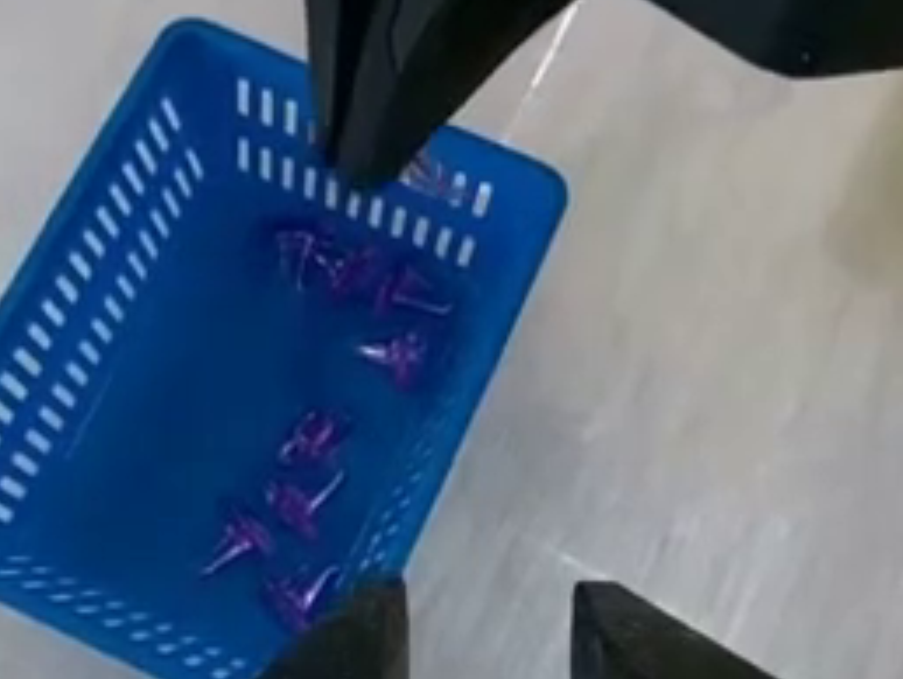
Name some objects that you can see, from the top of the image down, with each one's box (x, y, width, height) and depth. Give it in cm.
- purple plastic toy: [273, 228, 56, 62]; 33.3 cm
- purple plastic toy: [318, 245, 70, 56]; 33.4 cm
- purple plastic toy: [374, 262, 78, 56]; 33.3 cm
- purple plastic toy: [357, 332, 70, 56]; 32.8 cm
- purple plastic toy: [276, 410, 74, 56]; 32.2 cm
- purple plastic toy: [266, 472, 77, 67]; 31.7 cm
- purple plastic toy: [200, 504, 73, 74]; 31.4 cm
- purple plastic toy: [266, 567, 74, 67]; 30.8 cm

